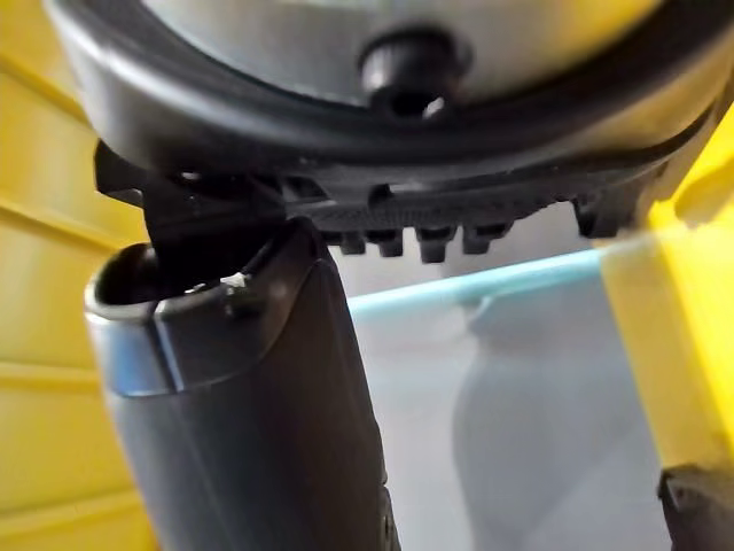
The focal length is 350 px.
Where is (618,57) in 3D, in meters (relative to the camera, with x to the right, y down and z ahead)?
(0.040, -0.036, 0.056)

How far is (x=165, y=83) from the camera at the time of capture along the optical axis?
0.194 ft

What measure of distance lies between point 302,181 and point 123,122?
0.04 m

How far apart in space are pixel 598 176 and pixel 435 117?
0.141ft

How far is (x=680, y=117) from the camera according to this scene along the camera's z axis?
2.71 inches

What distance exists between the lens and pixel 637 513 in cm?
14.8

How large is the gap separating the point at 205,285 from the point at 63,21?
0.152ft

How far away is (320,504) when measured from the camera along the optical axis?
0.231ft

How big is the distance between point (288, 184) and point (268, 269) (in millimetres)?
21

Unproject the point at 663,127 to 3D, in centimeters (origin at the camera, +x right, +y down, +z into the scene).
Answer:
(6.0, -3.1, 7.1)

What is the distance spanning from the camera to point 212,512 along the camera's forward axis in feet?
0.20

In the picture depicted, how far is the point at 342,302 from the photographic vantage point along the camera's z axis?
0.316 feet

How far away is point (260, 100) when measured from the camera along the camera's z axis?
6.0 cm

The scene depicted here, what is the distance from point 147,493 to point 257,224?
0.183 feet

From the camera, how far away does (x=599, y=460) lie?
6.46 inches

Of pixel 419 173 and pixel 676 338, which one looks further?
pixel 676 338

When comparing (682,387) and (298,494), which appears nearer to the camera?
(298,494)

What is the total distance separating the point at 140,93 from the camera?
6.1cm

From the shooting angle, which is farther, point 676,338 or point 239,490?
point 676,338

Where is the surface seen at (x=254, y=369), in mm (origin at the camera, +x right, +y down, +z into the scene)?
(-21, 15, 61)

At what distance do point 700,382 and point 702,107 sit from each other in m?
0.06
